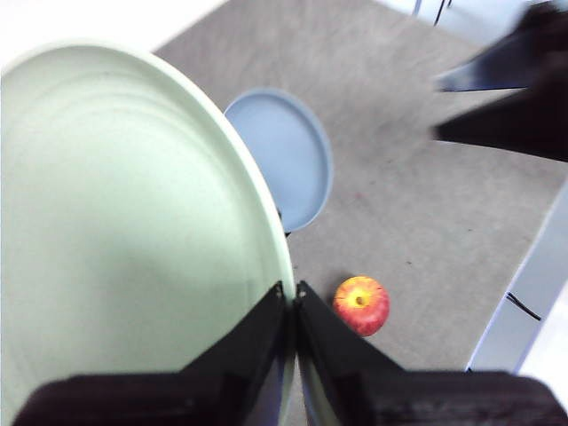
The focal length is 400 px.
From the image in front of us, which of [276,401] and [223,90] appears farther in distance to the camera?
[223,90]

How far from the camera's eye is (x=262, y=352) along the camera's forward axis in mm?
87

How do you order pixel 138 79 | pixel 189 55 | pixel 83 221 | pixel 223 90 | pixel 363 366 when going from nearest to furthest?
pixel 363 366, pixel 138 79, pixel 83 221, pixel 223 90, pixel 189 55

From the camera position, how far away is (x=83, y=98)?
0.16 metres

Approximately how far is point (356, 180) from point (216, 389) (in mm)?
633

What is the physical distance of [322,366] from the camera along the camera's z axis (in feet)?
0.27

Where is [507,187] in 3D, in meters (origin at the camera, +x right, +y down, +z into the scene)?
(0.352, -0.042, 0.659)

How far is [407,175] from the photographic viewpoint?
675 millimetres

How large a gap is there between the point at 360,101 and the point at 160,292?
66.5cm

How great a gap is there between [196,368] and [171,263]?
0.09 m

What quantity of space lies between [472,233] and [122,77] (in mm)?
583

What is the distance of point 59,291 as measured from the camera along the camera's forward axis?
0.19 metres

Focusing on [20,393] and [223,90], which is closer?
[20,393]

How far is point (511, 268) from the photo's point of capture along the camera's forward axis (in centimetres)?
58.8

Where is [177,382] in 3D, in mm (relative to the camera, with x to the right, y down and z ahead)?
(-16, 23, 56)

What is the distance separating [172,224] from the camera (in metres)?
0.17

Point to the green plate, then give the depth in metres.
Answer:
[124, 231], 0.174 metres

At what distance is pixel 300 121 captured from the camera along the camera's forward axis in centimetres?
53.2
